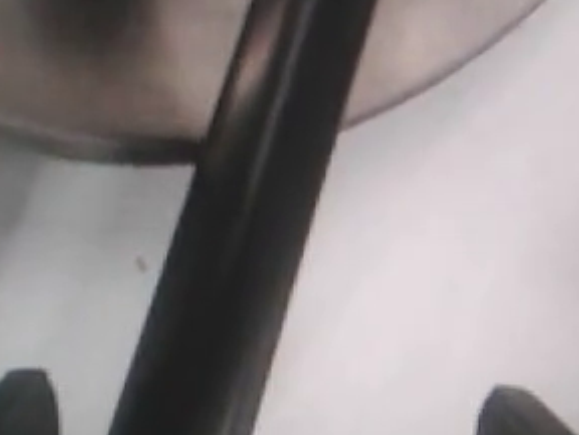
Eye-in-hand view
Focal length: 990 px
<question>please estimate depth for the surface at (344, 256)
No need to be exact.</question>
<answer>21 centimetres.</answer>
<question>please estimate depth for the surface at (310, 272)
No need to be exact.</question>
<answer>20 centimetres.</answer>
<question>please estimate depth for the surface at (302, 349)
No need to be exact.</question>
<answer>21 centimetres.</answer>
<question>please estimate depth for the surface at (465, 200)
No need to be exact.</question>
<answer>24 centimetres.</answer>
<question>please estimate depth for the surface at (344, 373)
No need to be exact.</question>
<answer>23 centimetres.</answer>
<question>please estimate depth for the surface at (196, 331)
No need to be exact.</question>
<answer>12 centimetres.</answer>
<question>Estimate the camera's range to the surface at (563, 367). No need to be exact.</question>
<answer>34 centimetres.</answer>
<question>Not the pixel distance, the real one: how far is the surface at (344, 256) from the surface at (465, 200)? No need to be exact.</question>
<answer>4 centimetres.</answer>
